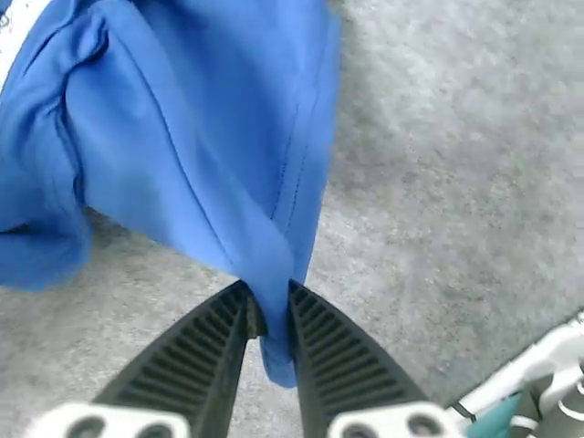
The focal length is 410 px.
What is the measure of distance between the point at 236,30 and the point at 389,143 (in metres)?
0.097

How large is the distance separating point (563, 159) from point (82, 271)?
275mm

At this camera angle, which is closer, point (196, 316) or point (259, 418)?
point (196, 316)

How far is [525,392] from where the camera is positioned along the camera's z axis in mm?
234

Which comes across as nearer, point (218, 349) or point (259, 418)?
point (218, 349)

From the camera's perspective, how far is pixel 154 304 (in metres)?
0.233

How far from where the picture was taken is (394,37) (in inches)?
8.45

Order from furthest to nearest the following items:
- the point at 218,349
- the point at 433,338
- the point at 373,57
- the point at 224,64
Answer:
the point at 433,338
the point at 373,57
the point at 224,64
the point at 218,349

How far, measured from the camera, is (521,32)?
0.219 metres

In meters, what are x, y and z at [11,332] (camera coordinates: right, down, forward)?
(-0.162, 0.063, 0.230)

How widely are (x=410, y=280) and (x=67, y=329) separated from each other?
0.647 feet

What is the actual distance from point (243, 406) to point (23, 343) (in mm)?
130

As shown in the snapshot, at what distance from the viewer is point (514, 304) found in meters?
0.249

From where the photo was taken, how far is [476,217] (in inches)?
9.32

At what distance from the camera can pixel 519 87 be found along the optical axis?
0.225 m

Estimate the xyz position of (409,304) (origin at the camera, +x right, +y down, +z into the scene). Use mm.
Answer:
(64, 50, 244)

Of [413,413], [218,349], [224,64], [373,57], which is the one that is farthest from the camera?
[373,57]

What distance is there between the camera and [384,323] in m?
0.245

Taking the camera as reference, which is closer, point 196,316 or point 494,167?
point 196,316

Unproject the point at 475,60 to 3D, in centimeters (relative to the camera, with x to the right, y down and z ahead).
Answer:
(9.3, -8.5, 22.0)

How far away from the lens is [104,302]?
0.230 meters

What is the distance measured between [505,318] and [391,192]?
0.350 feet

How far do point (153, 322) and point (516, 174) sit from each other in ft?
0.729
